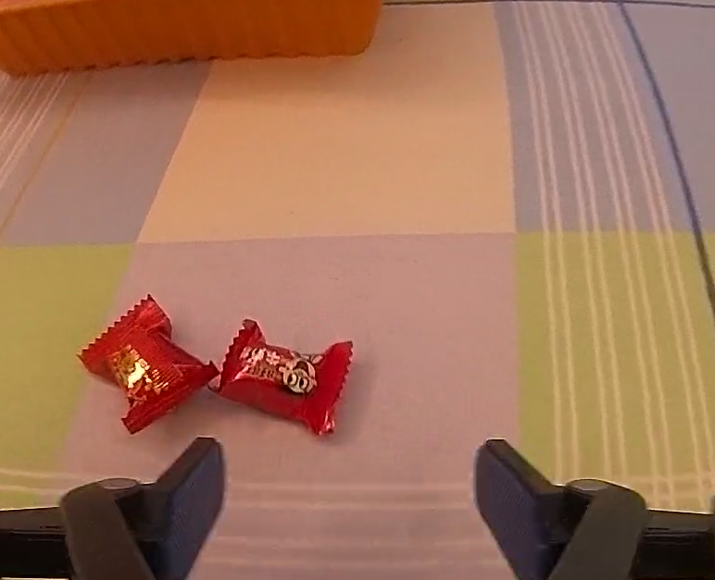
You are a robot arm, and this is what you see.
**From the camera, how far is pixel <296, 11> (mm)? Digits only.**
296

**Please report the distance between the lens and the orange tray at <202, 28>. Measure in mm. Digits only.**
312

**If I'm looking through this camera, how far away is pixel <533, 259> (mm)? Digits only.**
242

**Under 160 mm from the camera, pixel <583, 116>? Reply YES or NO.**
NO

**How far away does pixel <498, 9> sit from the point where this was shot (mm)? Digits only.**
347

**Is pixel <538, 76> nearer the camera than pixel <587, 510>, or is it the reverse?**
pixel <587, 510>

